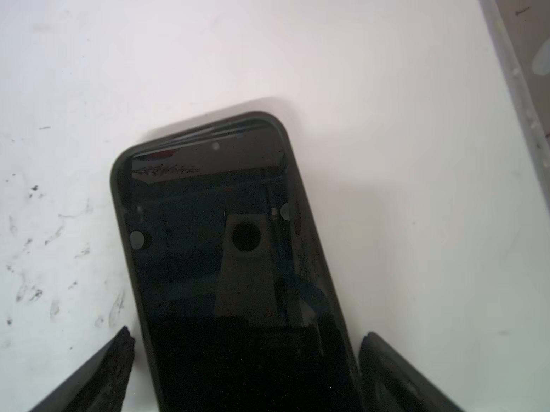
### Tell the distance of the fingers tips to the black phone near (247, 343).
0.6 cm

